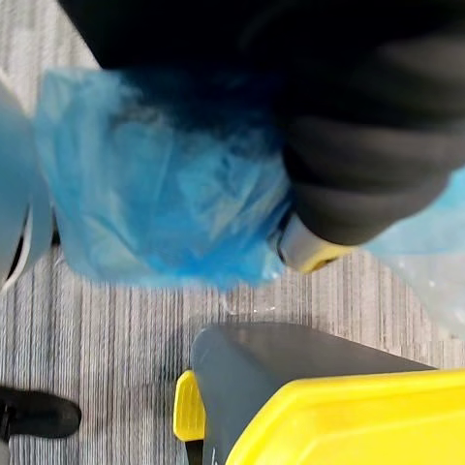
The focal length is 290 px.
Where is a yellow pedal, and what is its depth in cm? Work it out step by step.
Pixel: (190, 417)
Opposite edges: (189, 370), (189, 441)
Apparent span = 441 - 370 = 71 px
Real span ≈ 12.1 cm
Distance = focal length * real span / apparent span = 290 * 12.1 / 71 = 49.4 cm
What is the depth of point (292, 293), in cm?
63.6
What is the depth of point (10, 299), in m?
0.469
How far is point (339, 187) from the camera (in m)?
0.061
